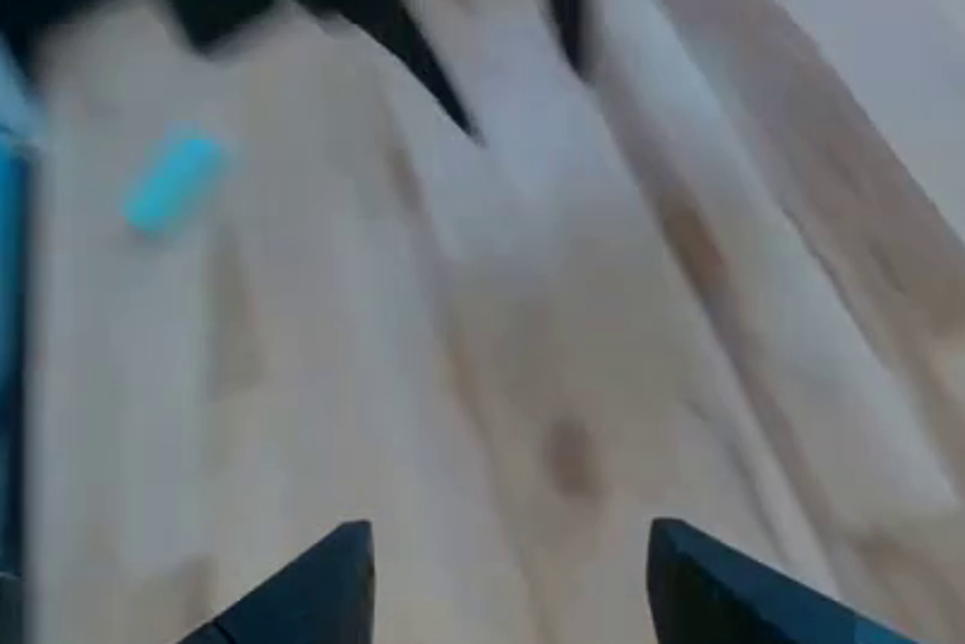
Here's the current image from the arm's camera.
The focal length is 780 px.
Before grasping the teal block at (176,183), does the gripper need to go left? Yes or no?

Yes

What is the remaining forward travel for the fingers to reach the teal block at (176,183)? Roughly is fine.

~33 centimeters

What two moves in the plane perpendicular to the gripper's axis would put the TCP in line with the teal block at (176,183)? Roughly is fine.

16 centimeters to the left / 3 centimeters up

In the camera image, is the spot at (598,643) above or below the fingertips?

Below

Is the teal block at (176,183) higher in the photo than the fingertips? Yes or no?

Yes

